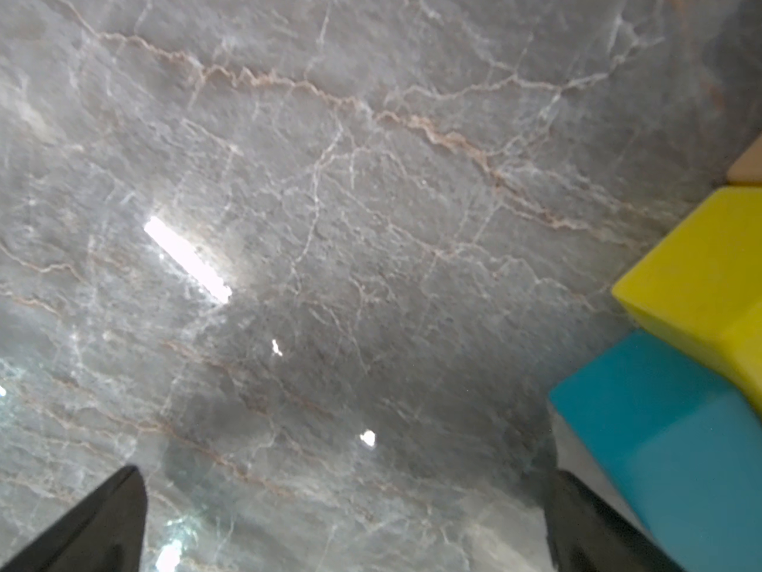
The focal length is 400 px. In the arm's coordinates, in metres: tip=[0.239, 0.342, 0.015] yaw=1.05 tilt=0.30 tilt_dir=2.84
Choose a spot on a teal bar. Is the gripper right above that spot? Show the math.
Teal bar: pixel (703, 476)
Going straight down, the gripper lands at: (344, 474)
Error right in the image ≈ 0.062 m
Error up in the image ≈ 0.023 m
Image right, in the arm's axes = (cos(yaw), sin(yaw)) = (cos(1.05), sin(1.05)) = (0.498, 0.867)
Image up, in the arm's axes = (-sin(yaw), cos(yaw)) = (-0.867, 0.498)
Move = error right · image right + error up · image up = 0.062 · (0.498, 0.867) + 0.023 · (-0.867, 0.498) = (0.011, 0.065) m
Goal = tip + move = (0.239, 0.342) + (0.011, 0.065) = (0.250, 0.407) m
Distance to move = √(0.011² + 0.065²) = 0.066 m
Lined up (within 0.02 m)? 0.066 ≥ 0.02, so no
